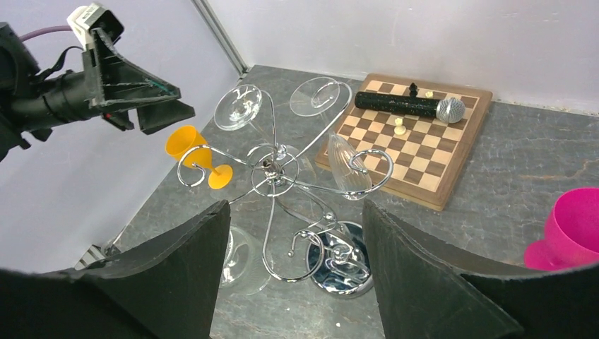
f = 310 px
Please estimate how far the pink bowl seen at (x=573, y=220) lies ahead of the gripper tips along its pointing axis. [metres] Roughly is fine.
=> 0.11 metres
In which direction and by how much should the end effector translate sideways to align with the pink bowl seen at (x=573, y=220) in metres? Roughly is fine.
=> right: 0.35 metres
